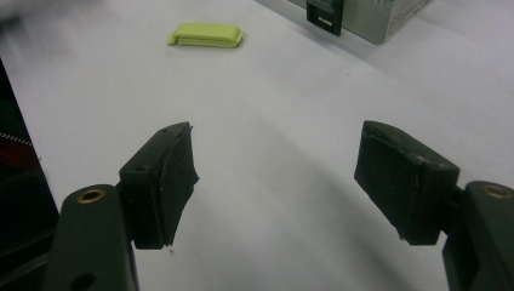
the yellow-green plastic clip @ (x=206, y=34) physical width (inches):
0.6
depth to the yellow-green plastic clip @ (x=206, y=34) (inches):
7.6
